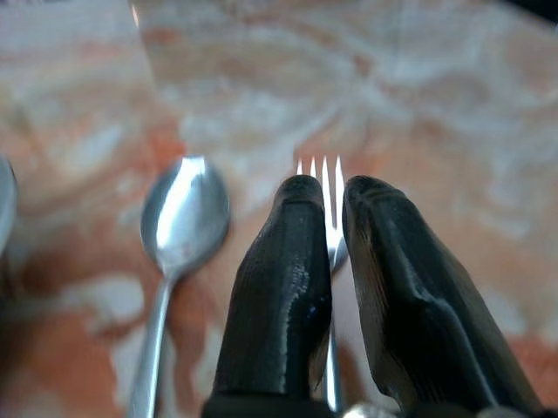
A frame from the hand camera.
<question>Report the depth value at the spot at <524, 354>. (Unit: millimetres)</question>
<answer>About 114 millimetres</answer>
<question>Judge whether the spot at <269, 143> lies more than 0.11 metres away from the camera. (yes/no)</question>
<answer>Yes</answer>
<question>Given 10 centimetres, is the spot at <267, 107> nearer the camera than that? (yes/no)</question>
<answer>No</answer>
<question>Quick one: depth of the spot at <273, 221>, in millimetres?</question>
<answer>About 76 millimetres</answer>
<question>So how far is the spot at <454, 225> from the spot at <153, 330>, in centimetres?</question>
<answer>About 13.0 centimetres</answer>
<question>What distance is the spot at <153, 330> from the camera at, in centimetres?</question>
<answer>About 12.0 centimetres</answer>
